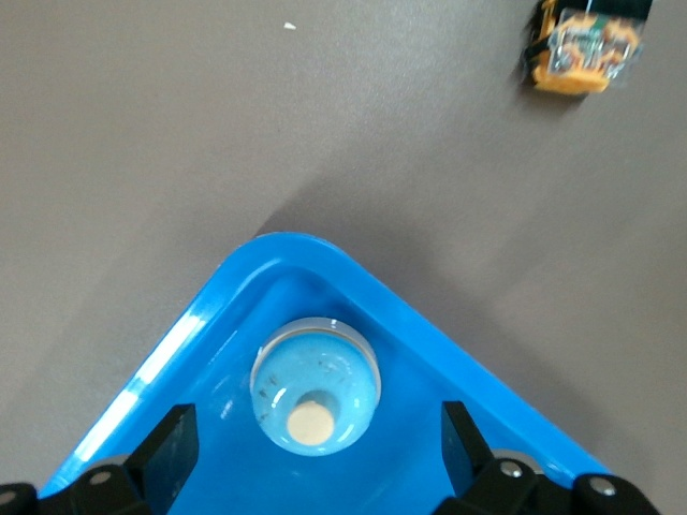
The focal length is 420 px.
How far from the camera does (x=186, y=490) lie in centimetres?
22.9

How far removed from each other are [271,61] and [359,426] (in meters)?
0.170

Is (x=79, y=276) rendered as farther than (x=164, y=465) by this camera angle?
Yes

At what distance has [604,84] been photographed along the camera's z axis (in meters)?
0.166

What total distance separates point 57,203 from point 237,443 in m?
0.153

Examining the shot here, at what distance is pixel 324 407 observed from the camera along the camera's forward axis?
177 millimetres

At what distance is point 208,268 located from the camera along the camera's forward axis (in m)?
0.206

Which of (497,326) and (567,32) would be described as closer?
(567,32)

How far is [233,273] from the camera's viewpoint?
0.565 feet

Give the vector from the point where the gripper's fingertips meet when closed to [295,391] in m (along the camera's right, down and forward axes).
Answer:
(-0.011, -0.003, 0.015)

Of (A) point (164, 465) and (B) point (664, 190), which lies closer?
(A) point (164, 465)

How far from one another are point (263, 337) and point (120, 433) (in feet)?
0.247

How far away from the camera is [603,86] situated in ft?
0.547

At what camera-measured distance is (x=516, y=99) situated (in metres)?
0.191

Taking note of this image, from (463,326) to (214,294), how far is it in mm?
125

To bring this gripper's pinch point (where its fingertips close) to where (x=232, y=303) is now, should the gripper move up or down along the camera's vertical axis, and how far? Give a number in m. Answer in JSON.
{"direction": "up", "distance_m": 0.041}

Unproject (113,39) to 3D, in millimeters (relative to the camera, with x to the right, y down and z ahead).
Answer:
(-104, -98, 184)

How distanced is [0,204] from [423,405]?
23.3 cm

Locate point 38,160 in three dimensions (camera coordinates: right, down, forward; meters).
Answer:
(-0.145, -0.047, 0.194)

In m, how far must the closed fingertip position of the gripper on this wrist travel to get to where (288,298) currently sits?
0.061

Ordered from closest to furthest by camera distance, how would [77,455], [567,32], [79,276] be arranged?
[567,32] → [77,455] → [79,276]

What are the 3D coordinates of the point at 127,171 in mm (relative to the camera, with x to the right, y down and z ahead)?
(-103, -42, 195)

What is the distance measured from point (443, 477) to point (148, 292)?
188 mm

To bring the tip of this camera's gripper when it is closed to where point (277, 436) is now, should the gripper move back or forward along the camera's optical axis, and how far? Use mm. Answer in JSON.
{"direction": "forward", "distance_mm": 23}

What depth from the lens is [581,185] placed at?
0.657 feet

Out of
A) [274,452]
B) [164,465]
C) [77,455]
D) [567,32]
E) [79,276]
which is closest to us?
[164,465]

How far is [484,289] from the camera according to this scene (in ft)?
0.692
